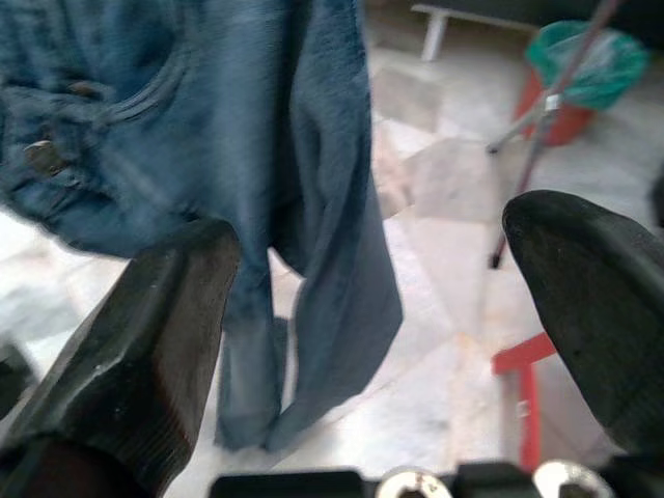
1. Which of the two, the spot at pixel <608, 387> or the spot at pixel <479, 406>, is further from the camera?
spot at pixel <479, 406>
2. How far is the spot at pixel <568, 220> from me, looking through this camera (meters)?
0.076
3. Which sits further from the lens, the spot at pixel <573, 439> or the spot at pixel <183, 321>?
spot at pixel <573, 439>
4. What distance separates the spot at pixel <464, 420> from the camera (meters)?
0.755
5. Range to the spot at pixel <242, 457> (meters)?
0.703
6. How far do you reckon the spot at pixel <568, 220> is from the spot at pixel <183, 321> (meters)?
0.070
